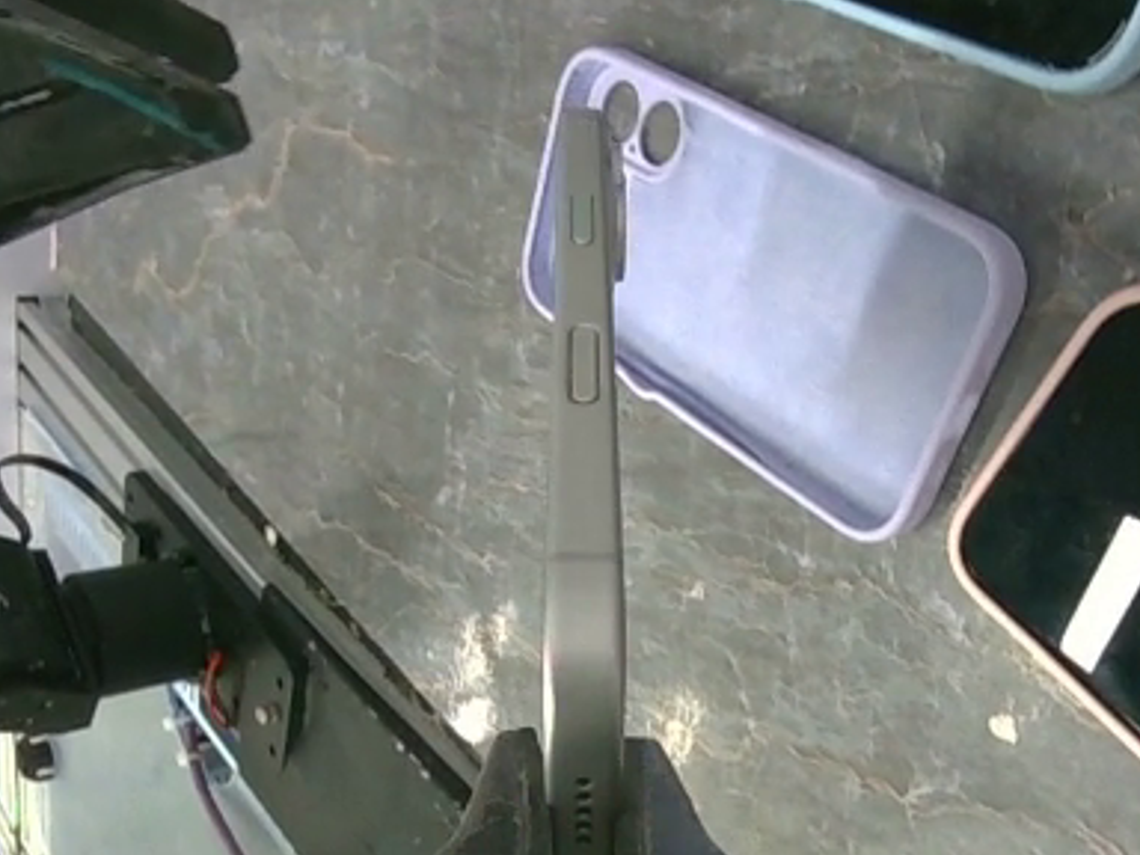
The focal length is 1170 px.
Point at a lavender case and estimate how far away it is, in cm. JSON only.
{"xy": [814, 310], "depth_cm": 28.0}
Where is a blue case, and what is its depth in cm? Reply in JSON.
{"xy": [1132, 48], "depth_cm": 20.8}
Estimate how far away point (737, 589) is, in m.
0.321
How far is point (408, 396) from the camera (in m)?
0.429
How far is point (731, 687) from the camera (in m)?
0.329
